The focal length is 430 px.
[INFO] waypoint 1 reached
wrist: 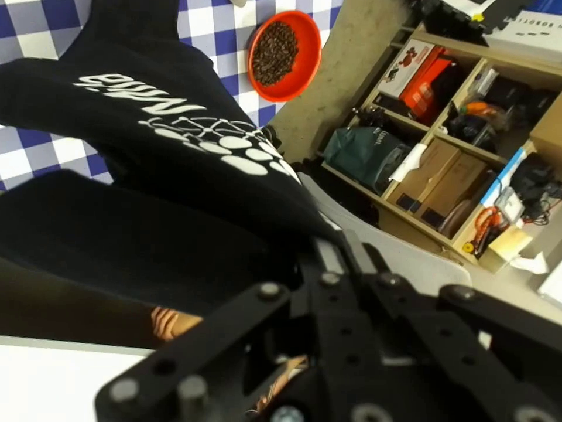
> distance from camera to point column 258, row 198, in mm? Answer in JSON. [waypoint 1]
{"answer_mm": 169}
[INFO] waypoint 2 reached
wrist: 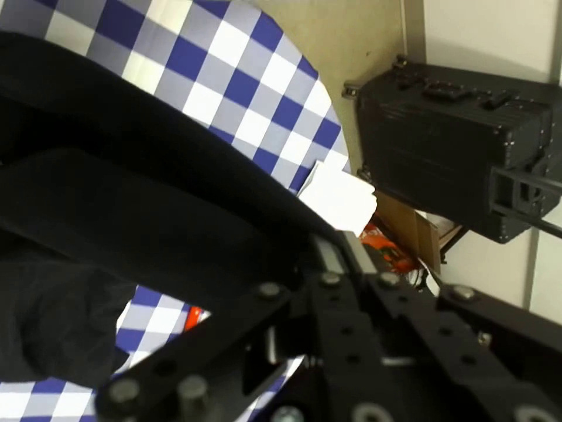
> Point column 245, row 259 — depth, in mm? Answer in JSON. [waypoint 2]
{"answer_mm": 174}
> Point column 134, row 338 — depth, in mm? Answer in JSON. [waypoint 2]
{"answer_mm": 666}
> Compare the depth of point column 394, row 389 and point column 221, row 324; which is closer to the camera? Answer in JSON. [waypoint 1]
{"answer": "point column 394, row 389"}
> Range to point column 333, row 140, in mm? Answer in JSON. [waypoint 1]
{"answer_mm": 2184}
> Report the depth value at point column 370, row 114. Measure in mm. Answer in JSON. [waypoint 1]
{"answer_mm": 2144}
